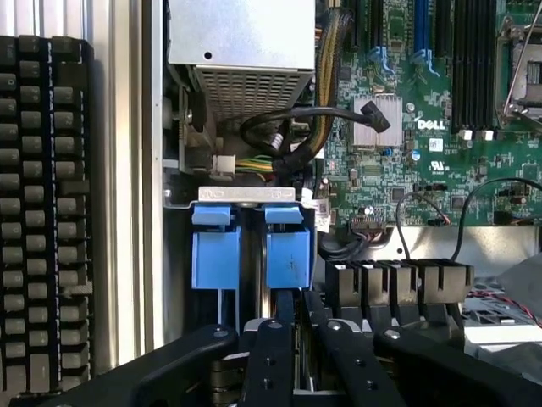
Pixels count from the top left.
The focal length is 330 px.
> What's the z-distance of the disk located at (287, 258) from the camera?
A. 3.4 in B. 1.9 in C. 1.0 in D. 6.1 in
D
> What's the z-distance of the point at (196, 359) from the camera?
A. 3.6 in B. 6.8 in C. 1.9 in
A
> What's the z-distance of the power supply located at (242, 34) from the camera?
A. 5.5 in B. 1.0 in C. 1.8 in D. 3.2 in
A
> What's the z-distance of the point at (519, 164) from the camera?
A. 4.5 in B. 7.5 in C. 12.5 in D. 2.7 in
C
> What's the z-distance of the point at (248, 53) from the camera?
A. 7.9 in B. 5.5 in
B
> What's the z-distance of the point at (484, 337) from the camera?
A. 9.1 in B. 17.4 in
A
